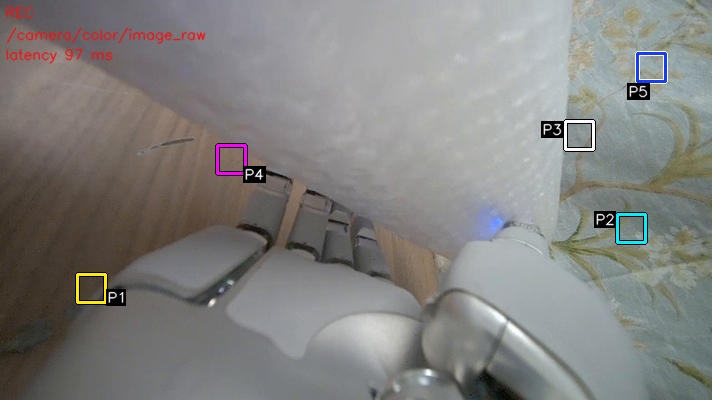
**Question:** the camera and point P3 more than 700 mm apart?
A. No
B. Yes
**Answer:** A

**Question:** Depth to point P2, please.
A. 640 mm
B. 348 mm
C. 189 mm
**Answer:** B

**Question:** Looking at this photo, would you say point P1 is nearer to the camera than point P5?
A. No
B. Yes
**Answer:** B

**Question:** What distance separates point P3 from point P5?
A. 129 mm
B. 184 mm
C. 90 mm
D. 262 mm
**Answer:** A

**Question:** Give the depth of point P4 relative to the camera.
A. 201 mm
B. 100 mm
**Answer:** A

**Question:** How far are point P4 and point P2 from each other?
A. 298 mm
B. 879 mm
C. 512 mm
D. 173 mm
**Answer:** C

